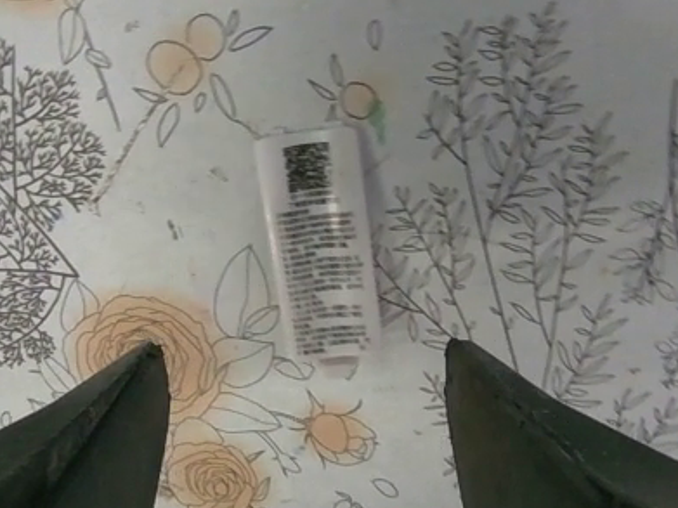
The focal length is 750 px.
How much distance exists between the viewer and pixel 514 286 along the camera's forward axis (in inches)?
7.29

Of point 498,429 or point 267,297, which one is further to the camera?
point 267,297

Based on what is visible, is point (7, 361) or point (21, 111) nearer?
point (21, 111)

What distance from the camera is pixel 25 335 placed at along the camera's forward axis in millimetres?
195

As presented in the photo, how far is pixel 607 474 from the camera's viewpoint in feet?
0.263

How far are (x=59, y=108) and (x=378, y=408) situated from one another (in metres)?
0.110

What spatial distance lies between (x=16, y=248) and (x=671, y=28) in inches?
6.31

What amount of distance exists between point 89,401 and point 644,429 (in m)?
0.151

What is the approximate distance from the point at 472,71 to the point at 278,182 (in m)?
0.050

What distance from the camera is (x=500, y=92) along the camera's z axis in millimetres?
167

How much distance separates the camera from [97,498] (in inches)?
3.89

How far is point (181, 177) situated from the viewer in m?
0.177

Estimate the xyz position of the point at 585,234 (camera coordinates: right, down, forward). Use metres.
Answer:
(0.058, -0.004, 0.179)

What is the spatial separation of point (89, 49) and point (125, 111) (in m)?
0.016

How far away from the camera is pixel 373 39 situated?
0.538 feet

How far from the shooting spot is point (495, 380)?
0.379 ft

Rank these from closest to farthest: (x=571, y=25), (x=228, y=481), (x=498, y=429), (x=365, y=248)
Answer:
1. (x=498, y=429)
2. (x=571, y=25)
3. (x=365, y=248)
4. (x=228, y=481)

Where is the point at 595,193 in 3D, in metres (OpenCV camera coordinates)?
(0.059, -0.014, 0.176)

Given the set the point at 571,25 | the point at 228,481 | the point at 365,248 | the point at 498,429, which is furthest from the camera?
the point at 228,481

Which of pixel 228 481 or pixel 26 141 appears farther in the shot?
pixel 228 481

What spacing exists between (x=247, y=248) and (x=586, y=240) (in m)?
0.081

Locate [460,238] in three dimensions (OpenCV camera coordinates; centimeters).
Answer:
(2.9, -0.4, 18.1)

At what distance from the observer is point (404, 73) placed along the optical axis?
0.167 metres
